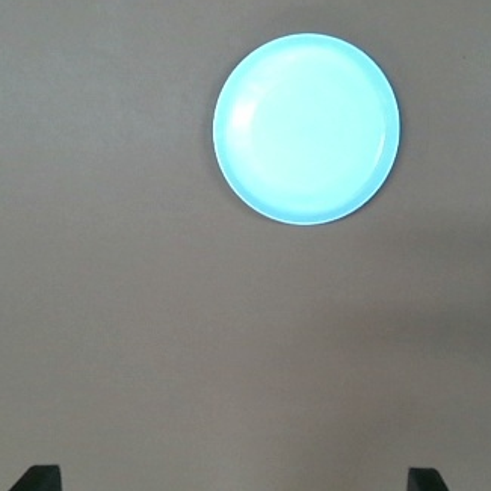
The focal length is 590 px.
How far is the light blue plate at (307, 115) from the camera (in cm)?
57.4
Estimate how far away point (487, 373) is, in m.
0.642
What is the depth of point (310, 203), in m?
0.607
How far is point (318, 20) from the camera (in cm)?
57.6
